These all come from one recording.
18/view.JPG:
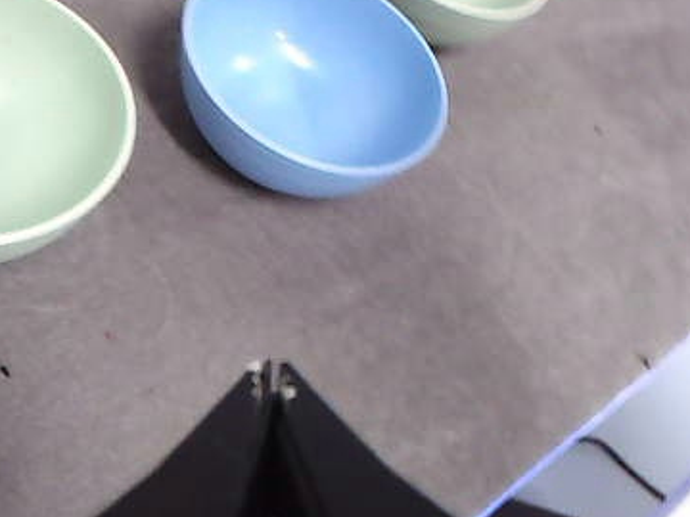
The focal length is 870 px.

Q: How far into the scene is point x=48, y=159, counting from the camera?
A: About 370 mm
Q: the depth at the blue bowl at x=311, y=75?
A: About 475 mm
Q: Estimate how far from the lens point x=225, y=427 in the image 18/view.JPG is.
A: About 108 mm
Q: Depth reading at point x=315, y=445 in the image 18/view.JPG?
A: About 104 mm
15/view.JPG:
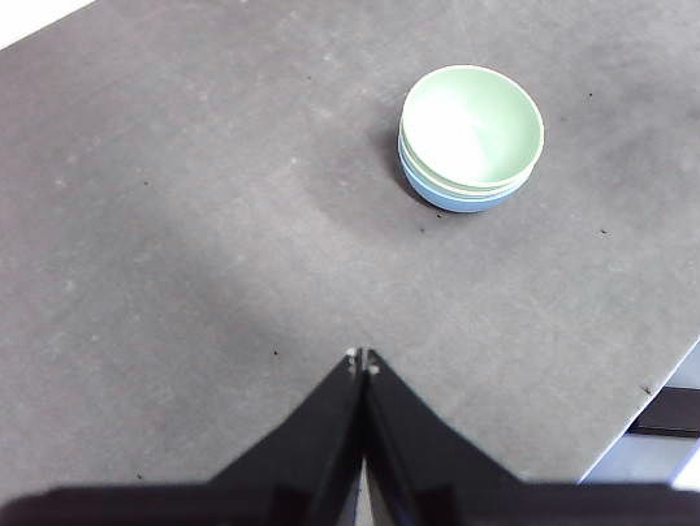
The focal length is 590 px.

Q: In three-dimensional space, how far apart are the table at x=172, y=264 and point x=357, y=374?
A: About 509 mm
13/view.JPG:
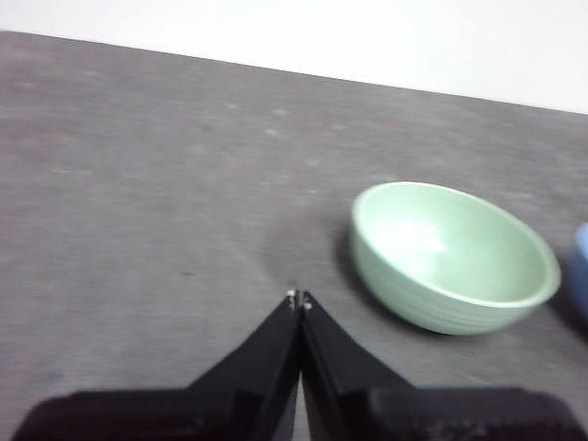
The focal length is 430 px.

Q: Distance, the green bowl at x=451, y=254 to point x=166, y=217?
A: About 235 mm
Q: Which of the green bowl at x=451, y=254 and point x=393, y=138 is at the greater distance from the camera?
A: Point x=393, y=138
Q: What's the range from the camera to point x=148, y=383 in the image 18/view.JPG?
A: About 357 mm
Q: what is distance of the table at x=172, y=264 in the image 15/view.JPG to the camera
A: About 592 mm
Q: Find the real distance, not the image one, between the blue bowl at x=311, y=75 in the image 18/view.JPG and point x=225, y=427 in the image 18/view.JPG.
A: About 387 mm
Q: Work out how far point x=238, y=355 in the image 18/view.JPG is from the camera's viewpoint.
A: About 382 mm
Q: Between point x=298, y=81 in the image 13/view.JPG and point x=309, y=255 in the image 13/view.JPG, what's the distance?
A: About 458 mm
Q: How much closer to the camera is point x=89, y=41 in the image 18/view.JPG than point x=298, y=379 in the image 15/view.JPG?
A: 167 mm
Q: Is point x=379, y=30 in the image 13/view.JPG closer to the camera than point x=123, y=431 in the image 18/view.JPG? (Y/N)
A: N
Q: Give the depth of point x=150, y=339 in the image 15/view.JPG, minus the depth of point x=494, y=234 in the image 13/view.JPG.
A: 212 mm
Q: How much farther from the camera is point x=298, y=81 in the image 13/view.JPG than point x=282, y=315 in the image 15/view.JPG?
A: 157 mm
